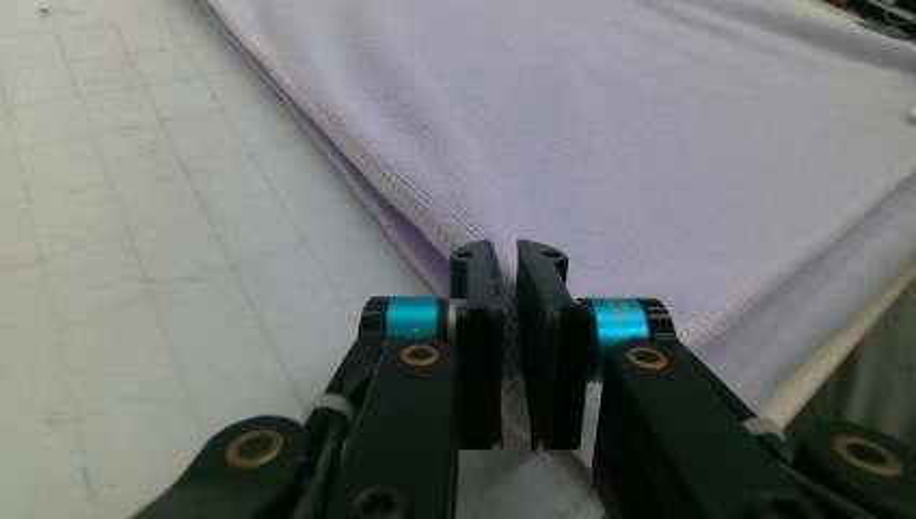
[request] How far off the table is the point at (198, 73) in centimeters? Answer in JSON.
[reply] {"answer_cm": 0.0}
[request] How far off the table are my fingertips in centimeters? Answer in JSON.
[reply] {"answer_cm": 1.8}
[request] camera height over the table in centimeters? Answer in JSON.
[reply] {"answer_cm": 10.6}
